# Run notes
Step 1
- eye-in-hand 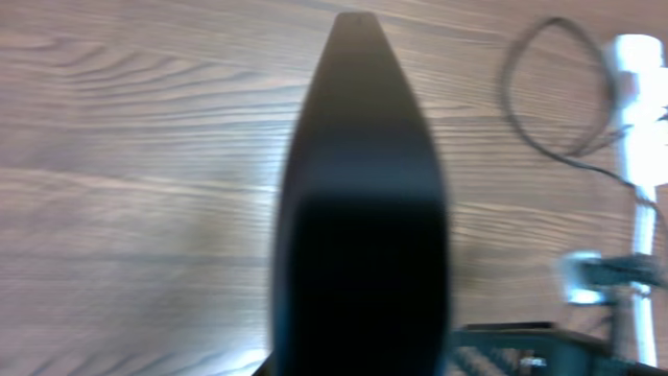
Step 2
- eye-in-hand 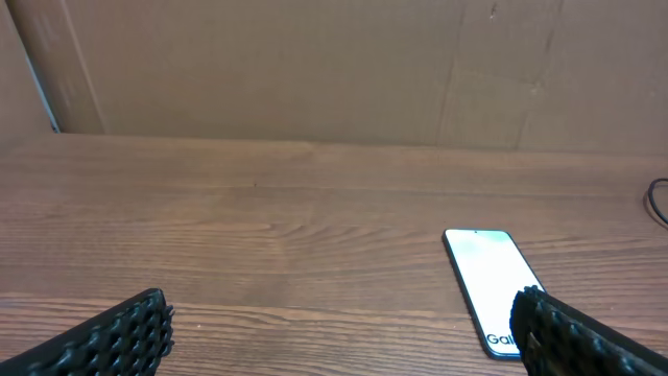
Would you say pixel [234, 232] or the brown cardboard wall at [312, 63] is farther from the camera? The brown cardboard wall at [312, 63].
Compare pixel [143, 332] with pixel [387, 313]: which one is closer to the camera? Pixel [143, 332].
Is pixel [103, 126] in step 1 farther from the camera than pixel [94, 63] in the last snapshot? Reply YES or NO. NO.
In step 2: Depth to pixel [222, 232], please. About 387 millimetres.
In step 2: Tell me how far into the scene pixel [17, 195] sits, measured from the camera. About 443 millimetres.
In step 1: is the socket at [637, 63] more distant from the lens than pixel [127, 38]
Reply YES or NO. YES.
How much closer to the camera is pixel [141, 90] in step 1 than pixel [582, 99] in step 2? 245 millimetres.
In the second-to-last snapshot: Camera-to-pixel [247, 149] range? About 346 millimetres.
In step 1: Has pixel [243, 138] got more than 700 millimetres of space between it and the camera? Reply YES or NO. NO.
